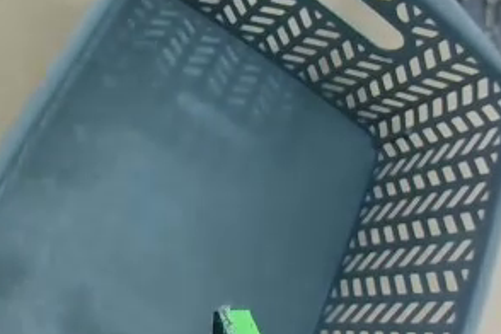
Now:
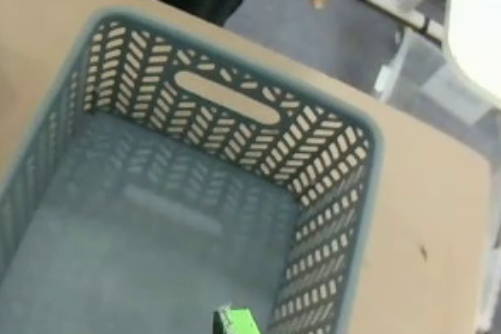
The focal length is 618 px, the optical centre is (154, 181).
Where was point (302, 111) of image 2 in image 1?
[436, 44]
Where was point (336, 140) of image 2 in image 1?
[461, 89]
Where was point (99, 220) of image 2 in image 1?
[141, 132]
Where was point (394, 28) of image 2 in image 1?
out of view
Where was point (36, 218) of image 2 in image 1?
[57, 117]
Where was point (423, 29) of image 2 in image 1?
out of view
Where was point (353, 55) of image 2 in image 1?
out of view
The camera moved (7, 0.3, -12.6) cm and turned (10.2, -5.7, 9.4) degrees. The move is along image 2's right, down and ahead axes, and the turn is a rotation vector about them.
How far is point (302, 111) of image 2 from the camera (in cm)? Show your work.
In image 1: (436, 44)
Lens distortion: too large to triangulate
Estimated depth: about 43.3 cm
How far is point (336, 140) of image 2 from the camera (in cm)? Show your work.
In image 1: (461, 89)
Lens distortion: too large to triangulate
Estimated depth: about 44.5 cm
